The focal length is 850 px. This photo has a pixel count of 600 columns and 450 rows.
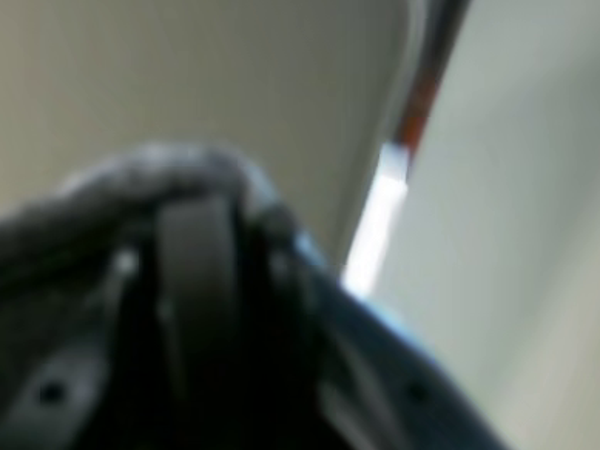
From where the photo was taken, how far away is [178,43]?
0.319 m

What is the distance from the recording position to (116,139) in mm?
330

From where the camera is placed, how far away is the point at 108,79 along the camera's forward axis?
1.062ft

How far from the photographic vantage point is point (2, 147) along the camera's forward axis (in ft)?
1.100

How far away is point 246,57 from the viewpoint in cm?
32.0
